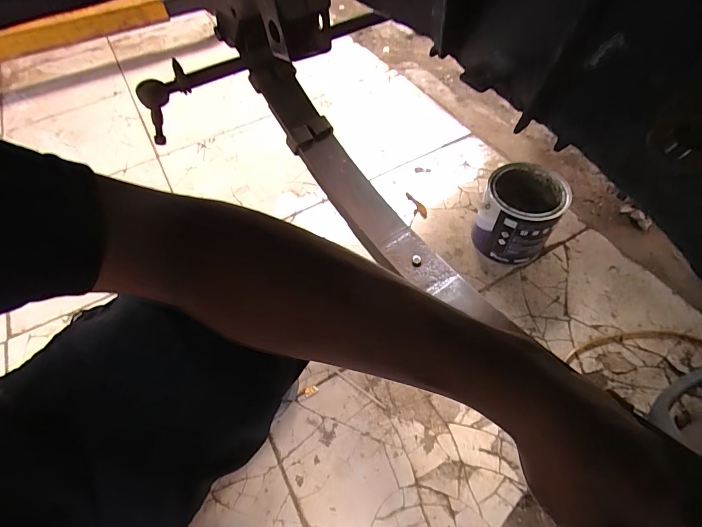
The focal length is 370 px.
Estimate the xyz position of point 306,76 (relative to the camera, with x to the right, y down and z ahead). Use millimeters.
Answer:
(-131, -556, 1108)

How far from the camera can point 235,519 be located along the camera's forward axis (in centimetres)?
56.5

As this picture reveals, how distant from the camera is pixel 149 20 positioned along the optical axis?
1069mm

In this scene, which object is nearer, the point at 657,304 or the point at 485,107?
the point at 657,304

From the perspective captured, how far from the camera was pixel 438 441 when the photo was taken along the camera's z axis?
0.622 metres

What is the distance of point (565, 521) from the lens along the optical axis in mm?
215

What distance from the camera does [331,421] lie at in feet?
2.109

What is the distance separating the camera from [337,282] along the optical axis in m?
0.235

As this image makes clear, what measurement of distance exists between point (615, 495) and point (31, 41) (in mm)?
1472

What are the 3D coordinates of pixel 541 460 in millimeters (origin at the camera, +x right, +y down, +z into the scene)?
(108, 112, 212)

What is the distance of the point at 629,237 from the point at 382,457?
26.54 inches

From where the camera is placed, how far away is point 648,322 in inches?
26.77

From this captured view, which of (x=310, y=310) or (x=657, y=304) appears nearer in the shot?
(x=310, y=310)

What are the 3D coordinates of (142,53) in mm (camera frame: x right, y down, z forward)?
(-681, -687, 1219)

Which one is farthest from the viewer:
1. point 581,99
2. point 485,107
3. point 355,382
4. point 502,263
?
point 485,107

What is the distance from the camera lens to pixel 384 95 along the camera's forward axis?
1.124m

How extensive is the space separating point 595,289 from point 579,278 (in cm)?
3.4

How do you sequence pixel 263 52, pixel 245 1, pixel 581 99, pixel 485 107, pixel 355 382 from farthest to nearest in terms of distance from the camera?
1. pixel 485 107
2. pixel 355 382
3. pixel 263 52
4. pixel 245 1
5. pixel 581 99

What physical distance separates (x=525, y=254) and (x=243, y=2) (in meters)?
0.642

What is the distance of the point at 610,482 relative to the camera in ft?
0.665

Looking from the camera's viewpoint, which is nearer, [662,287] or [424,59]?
[662,287]

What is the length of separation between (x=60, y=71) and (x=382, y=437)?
1383 millimetres

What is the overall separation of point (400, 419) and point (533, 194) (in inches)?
19.86
